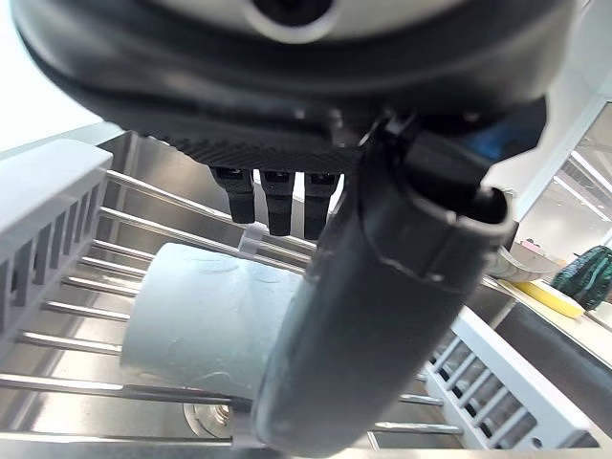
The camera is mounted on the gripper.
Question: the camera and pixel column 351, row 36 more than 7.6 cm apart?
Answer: no

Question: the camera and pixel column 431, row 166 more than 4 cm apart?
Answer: yes

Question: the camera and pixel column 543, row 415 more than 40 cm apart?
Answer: no

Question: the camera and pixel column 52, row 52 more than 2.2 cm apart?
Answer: yes

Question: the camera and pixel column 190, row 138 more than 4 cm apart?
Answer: yes

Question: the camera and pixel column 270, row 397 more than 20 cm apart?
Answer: no

